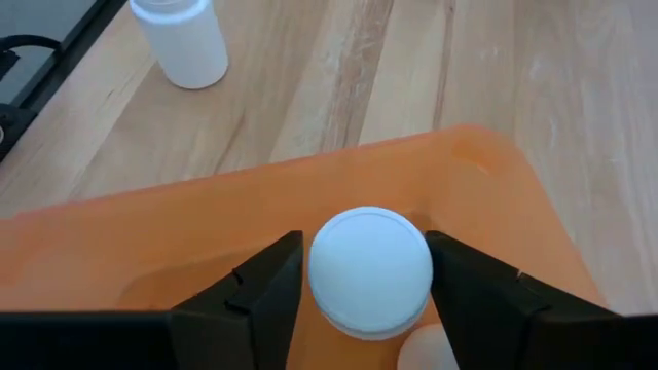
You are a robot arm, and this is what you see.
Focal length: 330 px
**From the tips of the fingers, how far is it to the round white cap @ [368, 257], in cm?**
1.6

